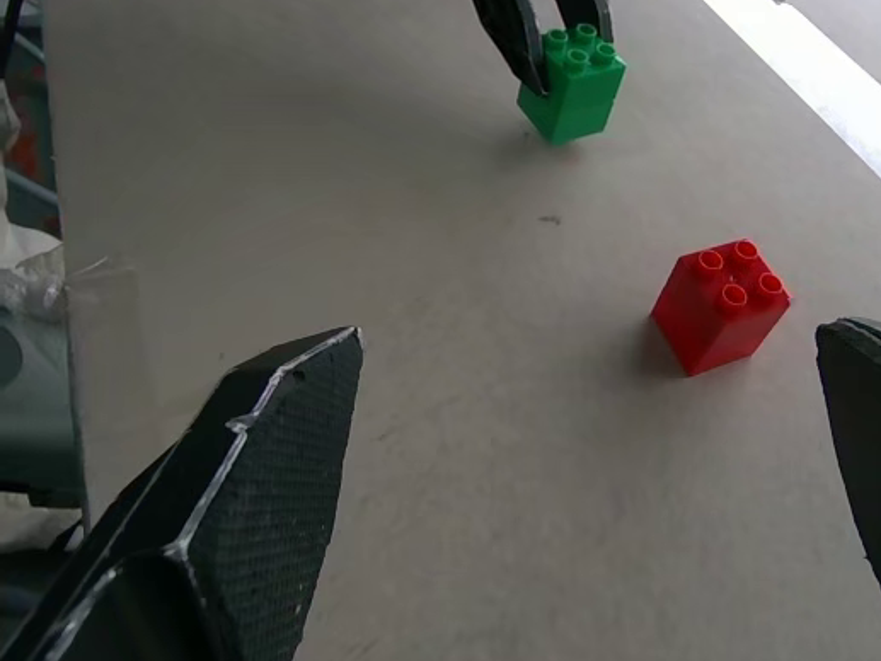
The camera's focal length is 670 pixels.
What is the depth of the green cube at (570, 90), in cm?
28.4
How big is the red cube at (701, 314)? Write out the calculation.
Real span ≈ 4.5 cm
Endpoints: (664, 337), (770, 272)
Span in pixels = √((770 − 664)² + (337 − 272)²) = 124 px
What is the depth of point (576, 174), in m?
0.298
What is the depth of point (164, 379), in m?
0.217
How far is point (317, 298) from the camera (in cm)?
24.2
